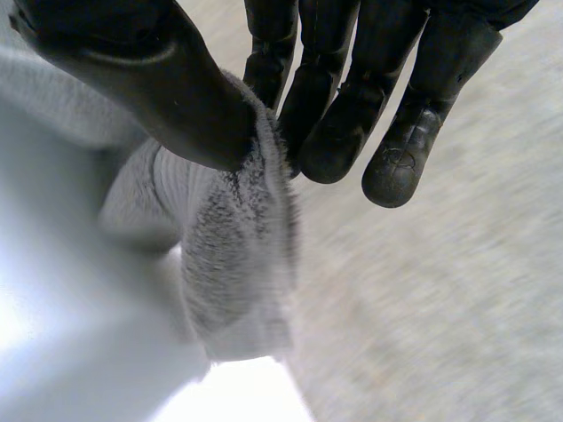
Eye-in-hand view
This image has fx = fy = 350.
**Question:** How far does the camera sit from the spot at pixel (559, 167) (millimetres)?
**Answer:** 459 mm

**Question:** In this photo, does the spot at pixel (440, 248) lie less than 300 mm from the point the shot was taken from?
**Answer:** nope

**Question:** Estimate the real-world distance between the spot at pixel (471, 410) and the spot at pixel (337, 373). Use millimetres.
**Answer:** 187 mm

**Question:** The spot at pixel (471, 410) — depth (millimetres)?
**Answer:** 477 mm

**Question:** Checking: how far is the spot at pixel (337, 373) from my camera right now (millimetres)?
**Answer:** 545 mm

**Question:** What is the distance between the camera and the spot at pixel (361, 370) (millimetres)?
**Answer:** 532 mm

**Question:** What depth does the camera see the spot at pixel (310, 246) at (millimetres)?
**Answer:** 576 mm

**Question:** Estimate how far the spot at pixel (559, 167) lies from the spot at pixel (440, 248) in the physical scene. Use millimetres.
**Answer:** 182 mm

